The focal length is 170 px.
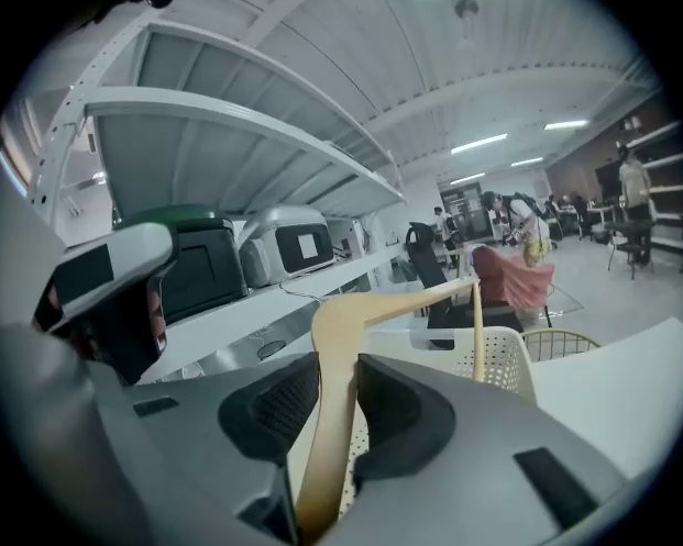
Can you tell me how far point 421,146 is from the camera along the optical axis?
108.36 inches

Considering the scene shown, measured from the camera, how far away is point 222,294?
295mm

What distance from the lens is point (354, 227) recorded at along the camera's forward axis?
1870mm

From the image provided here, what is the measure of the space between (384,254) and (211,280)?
0.596m

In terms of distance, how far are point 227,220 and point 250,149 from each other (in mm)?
244

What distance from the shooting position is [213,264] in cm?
29.0

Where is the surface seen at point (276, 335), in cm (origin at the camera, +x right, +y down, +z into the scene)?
(-100.3, 97.1, 238.8)

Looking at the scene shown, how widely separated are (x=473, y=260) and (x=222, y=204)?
174.9cm

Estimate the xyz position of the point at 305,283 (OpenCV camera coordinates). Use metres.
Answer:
(-0.071, 0.021, 0.318)

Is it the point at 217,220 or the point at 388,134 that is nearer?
the point at 217,220

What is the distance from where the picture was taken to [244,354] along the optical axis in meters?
2.024

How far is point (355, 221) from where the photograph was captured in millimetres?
1833

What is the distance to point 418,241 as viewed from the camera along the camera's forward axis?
876 mm

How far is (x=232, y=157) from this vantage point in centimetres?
38.0

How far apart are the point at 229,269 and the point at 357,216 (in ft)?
5.312

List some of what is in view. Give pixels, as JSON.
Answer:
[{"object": "hanger", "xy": [362, 319]}, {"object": "basket", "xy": [500, 358]}]

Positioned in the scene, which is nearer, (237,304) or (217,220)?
(237,304)
